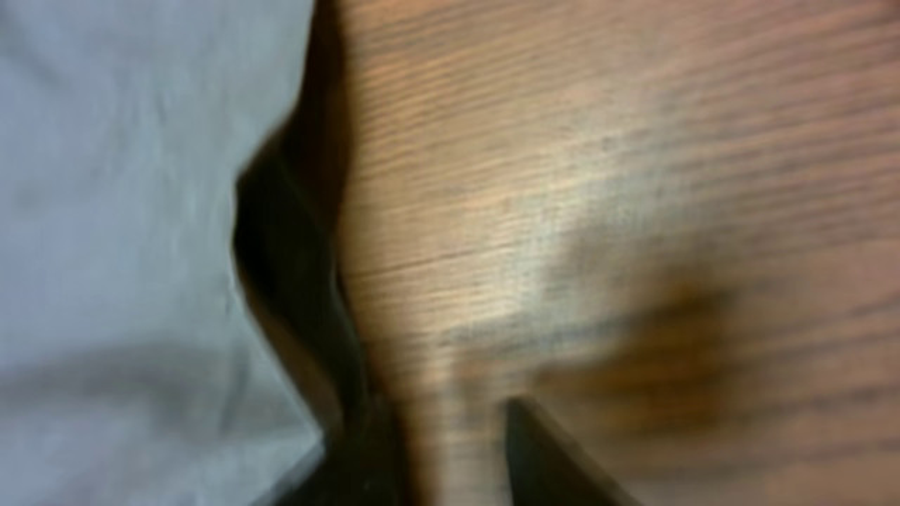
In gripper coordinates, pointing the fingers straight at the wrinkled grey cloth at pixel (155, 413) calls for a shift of 4.0 inches to the left and 1.8 inches down.
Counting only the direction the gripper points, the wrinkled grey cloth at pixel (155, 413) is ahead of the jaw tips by 1.8 inches.
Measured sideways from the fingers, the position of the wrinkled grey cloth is 4.0 inches to the left.
